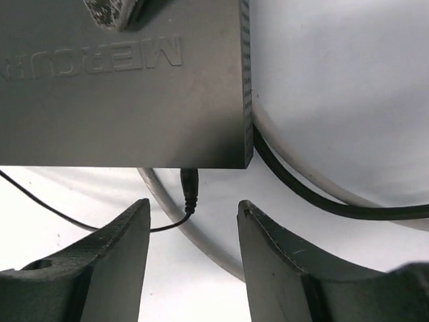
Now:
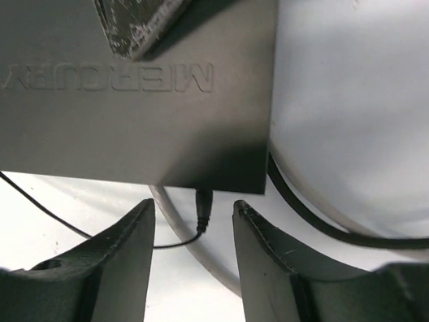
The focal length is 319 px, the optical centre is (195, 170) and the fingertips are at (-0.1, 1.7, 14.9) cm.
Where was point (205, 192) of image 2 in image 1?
[190, 171]
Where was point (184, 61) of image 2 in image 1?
[153, 36]
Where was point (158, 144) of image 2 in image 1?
[137, 125]
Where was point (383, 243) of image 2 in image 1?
[382, 214]
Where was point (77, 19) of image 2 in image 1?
[47, 6]
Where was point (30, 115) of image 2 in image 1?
[14, 107]
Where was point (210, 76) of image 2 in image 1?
[178, 49]
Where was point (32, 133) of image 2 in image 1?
[19, 125]
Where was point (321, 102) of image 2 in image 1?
[304, 68]
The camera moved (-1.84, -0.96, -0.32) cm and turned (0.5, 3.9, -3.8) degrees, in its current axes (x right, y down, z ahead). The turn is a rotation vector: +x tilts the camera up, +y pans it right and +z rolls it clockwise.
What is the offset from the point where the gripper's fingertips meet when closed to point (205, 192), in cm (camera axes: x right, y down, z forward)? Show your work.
Same point in image 1: (190, 171)
Lens distortion: small
Without the rotation = (190, 171) rotated by (-0.5, -3.9, 3.8) degrees = (168, 173)
Parallax in x = 168 − 205 = -37 px
Pixels from centre = 168 − 195 = -27 px
Depth = (focal length × move right − pixels from centre × move ahead) ÷ parallax = (319 × (-1.84) − (-27) × (-0.32)) ÷ (-37) = (-586.96 − 8.64) ÷ (-37) = -595.6 ÷ (-37) = 16.1 cm
Right of the camera = (x − centre x) × depth ÷ focal length = (205 − 195) × 16.1 ÷ 319 = 0.5 cm
Down from the camera = (y − centre y) × depth ÷ focal length = (192 − 170) × 16.1 ÷ 319 = 1.1 cm
From the fingertips = (right, down, depth) − fingertips = (0.5, 1.1, 16.1) − (-0.1, 1.7, 14.9) = (0.6, -0.6, 1.2) cm
Would the fingertips close on that exact spot? maybe
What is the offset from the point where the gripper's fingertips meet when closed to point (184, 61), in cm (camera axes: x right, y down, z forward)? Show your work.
Same point in image 1: (153, 36)
Lens distortion: small
Without the rotation = (153, 36) rotated by (-0.5, -3.9, 3.8) degrees = (140, 35)
Parallax in x = 140 − 184 = -44 px
Pixels from centre = 140 − 195 = -55 px
Depth = (focal length × move right − pixels from centre × move ahead) ÷ parallax = (319 × (-1.84) − (-55) × (-0.32)) ÷ (-44) = (-586.96 − 17.6) ÷ (-44) = -604.56 ÷ (-44) = 13.7 cm
Right of the camera = (x − centre x) × depth ÷ focal length = (184 − 195) × 13.7 ÷ 319 = -0.5 cm
Down from the camera = (y − centre y) × depth ÷ focal length = (61 − 170) × 13.7 ÷ 319 = -4.7 cm
From the fingertips = (right, down, depth) − fingertips = (-0.5, -4.7, 13.7) − (-0.1, 1.7, 14.9) = (-0.4, -6.4, -1.2) cm
Would the fingertips close on that exact spot? no
